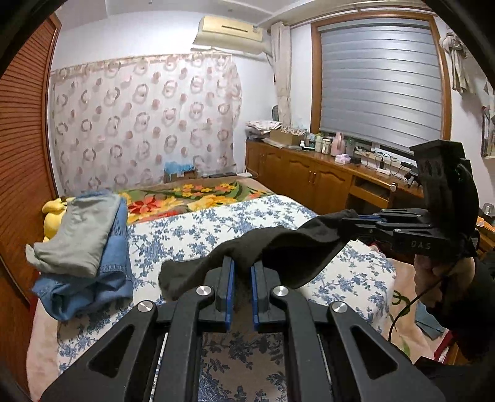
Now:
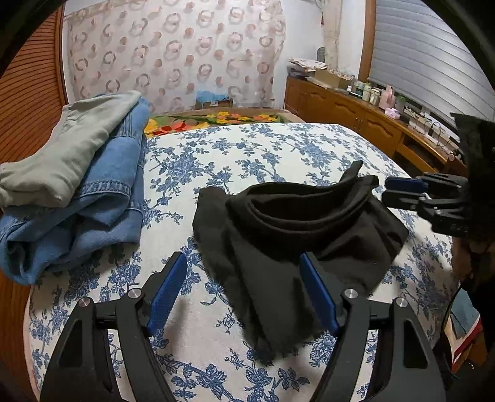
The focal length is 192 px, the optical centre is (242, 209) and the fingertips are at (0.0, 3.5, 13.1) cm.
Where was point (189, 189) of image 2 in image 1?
[159, 266]
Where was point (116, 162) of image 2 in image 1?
[115, 253]
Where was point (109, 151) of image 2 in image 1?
[110, 246]
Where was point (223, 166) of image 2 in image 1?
[179, 249]
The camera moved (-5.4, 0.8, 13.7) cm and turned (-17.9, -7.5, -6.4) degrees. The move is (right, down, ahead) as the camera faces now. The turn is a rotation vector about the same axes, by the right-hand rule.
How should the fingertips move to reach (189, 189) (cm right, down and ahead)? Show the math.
Match in image 1: (159, 266)
Lens distortion: too large to triangulate
Depth: about 21.6 cm
Right of the camera = (x - centre x) * depth / focal length = (189 - 242) * 21.6 / 192 = -6.0 cm
Down from the camera = (y - centre y) * depth / focal length = (189 - 209) * 21.6 / 192 = -2.2 cm
From the fingertips = (right, down, depth) - fingertips = (-6.0, -2.2, 21.6) - (0.0, 3.5, 13.1) = (-6.0, -5.7, 8.5) cm
Between the fingers? no
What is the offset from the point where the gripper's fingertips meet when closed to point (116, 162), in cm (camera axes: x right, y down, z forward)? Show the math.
Match in image 1: (115, 253)
Lens distortion: too large to triangulate
Depth: about 14.0 cm
Right of the camera: about -11.1 cm
Down from the camera: about -4.1 cm
From the fingertips = (right, down, depth) - fingertips = (-11.1, -4.1, 14.0) - (0.0, 3.5, 13.1) = (-11.1, -7.6, 0.9) cm
Between the fingers? no
